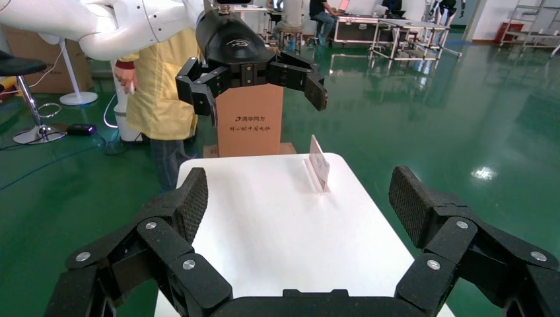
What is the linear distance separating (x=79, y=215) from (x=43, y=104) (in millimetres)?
2388

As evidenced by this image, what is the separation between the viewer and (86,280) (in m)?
0.077

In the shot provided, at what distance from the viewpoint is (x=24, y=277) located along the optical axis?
5.255ft

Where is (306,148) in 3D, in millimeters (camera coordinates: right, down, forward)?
(252, -131, 2993)

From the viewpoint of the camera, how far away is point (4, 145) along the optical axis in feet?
8.993

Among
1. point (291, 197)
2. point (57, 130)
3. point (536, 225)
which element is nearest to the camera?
point (291, 197)

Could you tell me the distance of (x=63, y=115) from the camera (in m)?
3.299

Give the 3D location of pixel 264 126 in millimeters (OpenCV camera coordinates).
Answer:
(-137, -279, 2300)

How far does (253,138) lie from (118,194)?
3.656ft

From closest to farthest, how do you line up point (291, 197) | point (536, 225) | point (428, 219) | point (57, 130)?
point (428, 219), point (291, 197), point (536, 225), point (57, 130)

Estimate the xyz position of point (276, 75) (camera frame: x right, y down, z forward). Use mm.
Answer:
(-6, -97, 325)

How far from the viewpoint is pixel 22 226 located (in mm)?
1904

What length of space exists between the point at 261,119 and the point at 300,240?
1.619 m

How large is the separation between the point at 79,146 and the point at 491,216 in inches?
142.77

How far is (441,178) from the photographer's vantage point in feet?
8.431

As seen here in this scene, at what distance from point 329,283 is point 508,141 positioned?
11.310 feet

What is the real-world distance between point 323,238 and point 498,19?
334.64 inches

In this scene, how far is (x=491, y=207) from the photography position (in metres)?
2.244

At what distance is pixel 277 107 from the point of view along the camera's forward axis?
223.3cm

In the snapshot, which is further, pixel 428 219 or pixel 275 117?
pixel 275 117

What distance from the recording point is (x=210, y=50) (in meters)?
0.332

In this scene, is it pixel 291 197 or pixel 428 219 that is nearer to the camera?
pixel 428 219

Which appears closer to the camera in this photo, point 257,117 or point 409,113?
point 257,117
